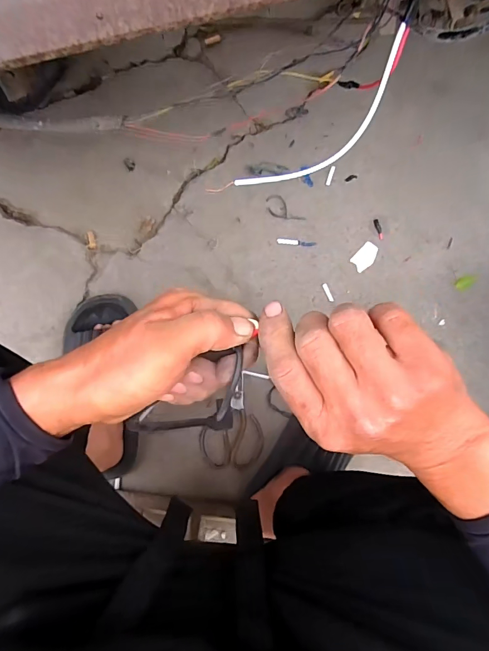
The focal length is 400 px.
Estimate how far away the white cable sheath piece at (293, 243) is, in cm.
73.8
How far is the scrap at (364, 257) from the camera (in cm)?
75.8
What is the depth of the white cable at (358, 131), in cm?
41.2
